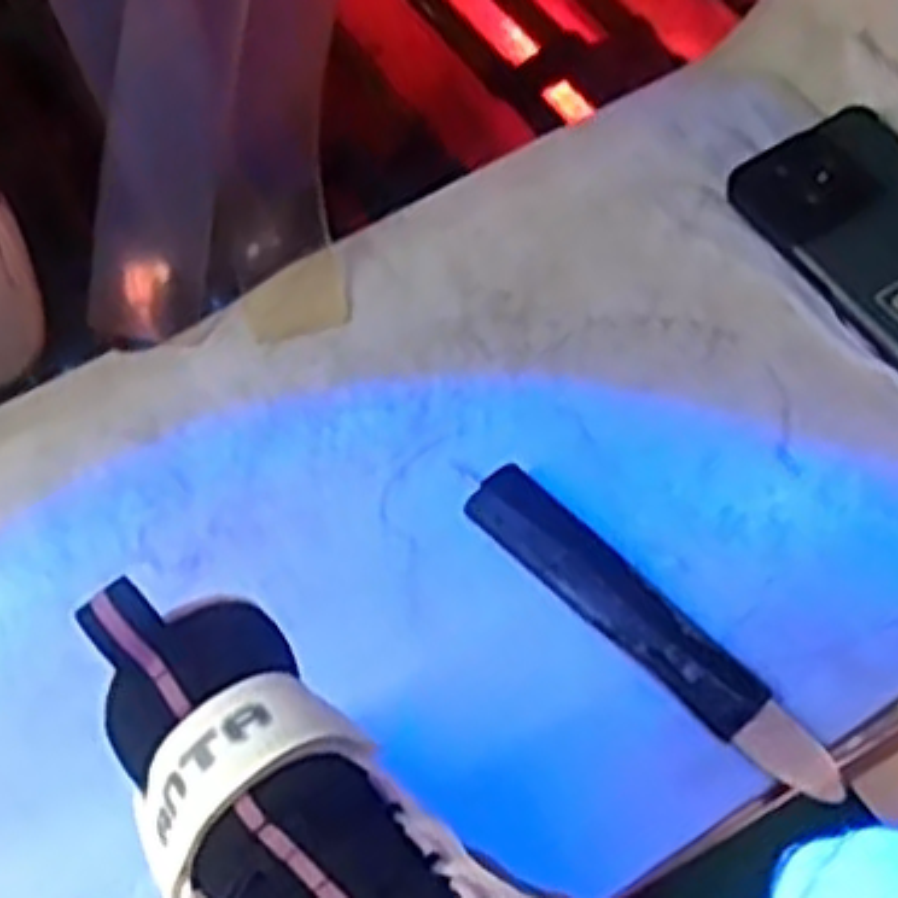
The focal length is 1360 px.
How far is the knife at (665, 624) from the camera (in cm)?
49.5
